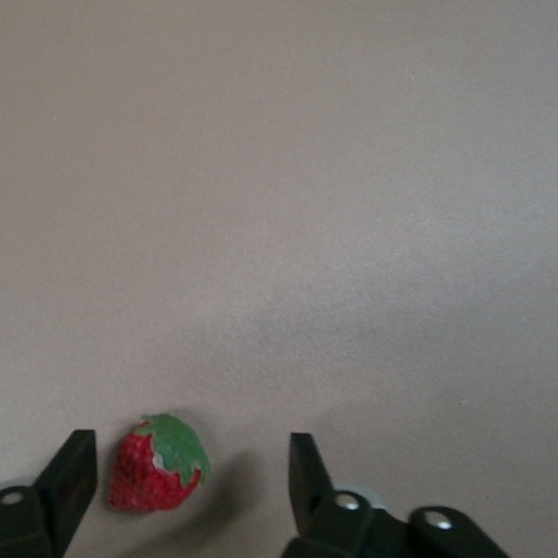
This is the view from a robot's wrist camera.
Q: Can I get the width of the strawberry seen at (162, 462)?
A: 32 mm
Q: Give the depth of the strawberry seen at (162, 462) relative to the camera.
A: 152 mm
